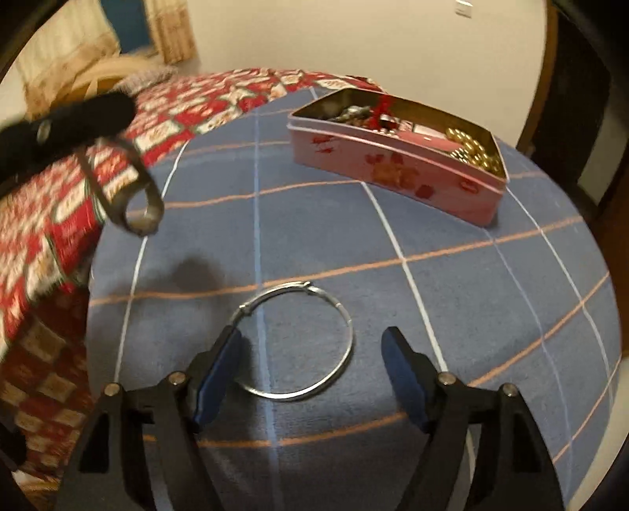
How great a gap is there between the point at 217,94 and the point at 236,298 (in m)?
0.49

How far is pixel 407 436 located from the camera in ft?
0.29

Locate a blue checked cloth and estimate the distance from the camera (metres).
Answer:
(452,244), 0.153 metres

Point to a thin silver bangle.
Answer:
(298, 342)

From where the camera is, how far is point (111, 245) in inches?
6.18

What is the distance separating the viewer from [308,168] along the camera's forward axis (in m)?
0.21

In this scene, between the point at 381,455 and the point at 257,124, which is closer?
the point at 381,455

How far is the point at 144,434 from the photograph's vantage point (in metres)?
0.08

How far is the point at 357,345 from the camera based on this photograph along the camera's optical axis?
0.389 feet

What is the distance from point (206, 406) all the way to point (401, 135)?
0.896ft

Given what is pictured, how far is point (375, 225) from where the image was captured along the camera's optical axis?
0.17 meters

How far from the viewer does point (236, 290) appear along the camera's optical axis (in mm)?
141

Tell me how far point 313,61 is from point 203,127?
142.1 cm

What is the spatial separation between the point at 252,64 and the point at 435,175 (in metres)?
2.04

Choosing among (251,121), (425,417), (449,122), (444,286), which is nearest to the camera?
(425,417)

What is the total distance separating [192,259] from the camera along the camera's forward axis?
0.15 metres

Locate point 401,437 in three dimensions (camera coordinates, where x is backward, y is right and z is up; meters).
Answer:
(-0.087, 0.045, -0.081)

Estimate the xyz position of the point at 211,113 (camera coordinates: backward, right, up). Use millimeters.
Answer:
(-329, -165, 266)

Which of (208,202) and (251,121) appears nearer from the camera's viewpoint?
(208,202)
